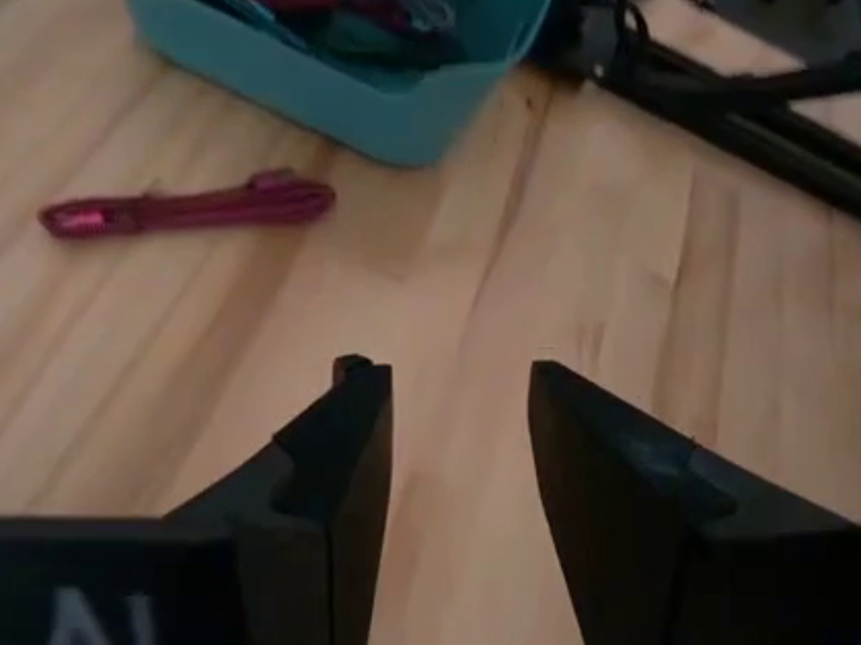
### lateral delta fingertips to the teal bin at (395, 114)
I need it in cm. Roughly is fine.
left by 2

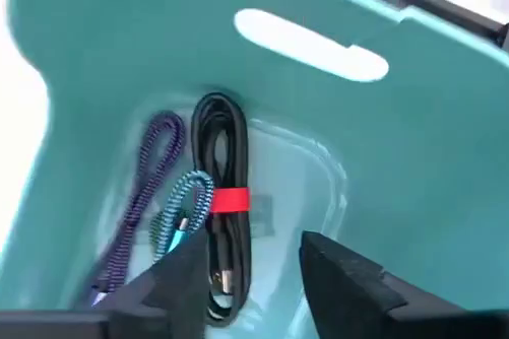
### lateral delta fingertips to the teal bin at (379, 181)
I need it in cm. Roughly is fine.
right by 8

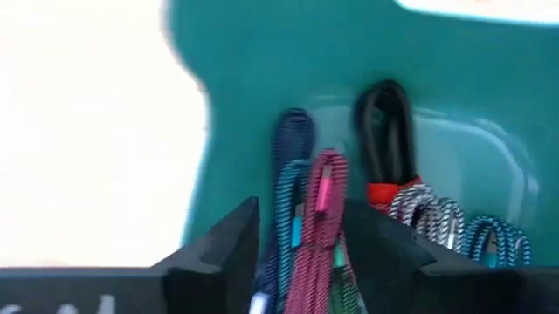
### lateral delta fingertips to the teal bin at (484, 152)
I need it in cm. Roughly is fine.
right by 11

